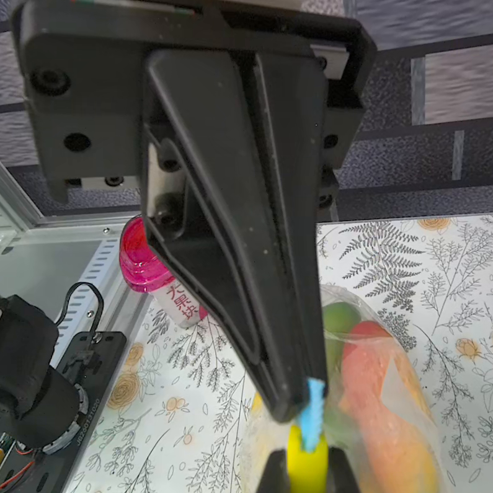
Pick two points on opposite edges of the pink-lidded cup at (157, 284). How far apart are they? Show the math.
Physical size: about 12.1 cm
Endpoints: (122, 233), (186, 327)
Apparent size = sqrt((186 - 122)^2 + (327 - 233)^2) = 114 px
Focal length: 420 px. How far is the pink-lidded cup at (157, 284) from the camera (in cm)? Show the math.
Depth = focal length * physical size / apparent size = 420 * 12.1 / 114 = 44.6 cm
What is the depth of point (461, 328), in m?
0.421
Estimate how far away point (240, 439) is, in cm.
38.8
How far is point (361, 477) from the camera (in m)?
0.117
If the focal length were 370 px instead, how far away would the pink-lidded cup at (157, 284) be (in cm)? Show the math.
Depth = focal length * physical size / apparent size = 370 * 12.1 / 114 = 39.3 cm
